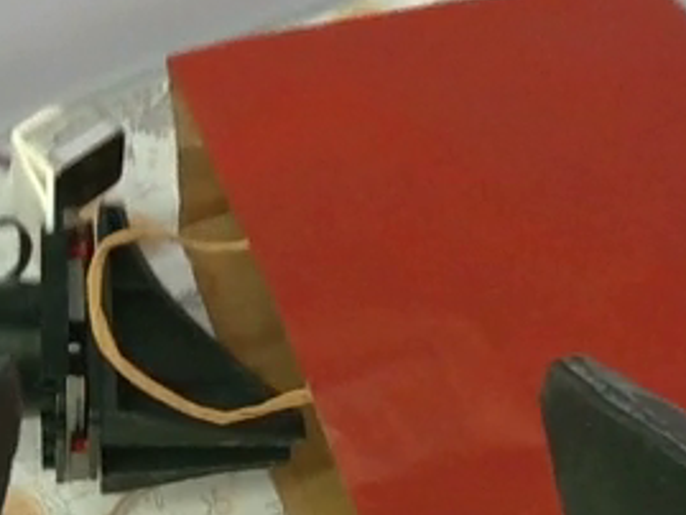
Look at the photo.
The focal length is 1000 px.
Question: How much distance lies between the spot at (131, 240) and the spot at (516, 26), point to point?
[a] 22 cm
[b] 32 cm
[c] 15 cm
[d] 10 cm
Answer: a

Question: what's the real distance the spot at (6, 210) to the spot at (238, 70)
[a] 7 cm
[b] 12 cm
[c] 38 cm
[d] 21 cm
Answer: d

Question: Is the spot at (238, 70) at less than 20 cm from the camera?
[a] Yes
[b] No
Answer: b

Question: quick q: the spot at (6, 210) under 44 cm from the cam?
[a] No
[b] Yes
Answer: a

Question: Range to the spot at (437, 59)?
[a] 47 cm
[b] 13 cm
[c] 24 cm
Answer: a

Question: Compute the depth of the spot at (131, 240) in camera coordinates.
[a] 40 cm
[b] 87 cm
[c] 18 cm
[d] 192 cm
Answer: a

